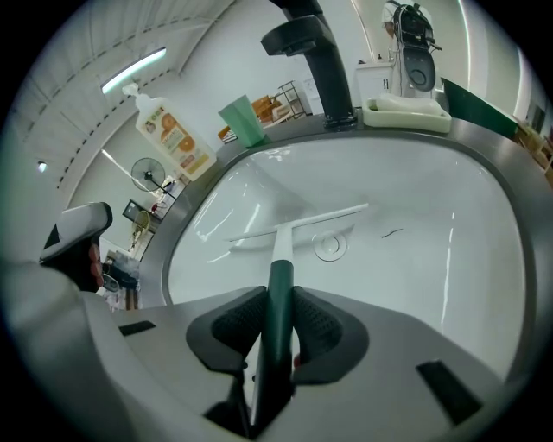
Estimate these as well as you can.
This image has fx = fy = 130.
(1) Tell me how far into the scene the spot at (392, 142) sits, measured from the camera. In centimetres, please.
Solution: 11.5 cm
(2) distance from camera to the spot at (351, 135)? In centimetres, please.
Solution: 14.2 cm
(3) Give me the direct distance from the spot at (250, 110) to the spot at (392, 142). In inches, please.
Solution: 9.5 in
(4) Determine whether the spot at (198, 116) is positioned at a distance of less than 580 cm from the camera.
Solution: Yep
